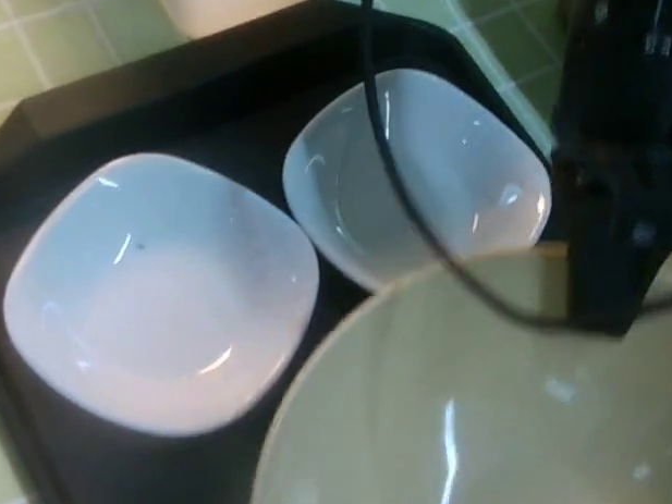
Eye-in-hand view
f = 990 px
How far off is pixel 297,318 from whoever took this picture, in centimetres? roughly 45.9 cm
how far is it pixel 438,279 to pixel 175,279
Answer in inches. roughly 6.1 in
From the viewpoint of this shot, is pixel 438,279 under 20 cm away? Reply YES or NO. NO
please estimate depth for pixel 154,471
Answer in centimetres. roughly 43.4 cm
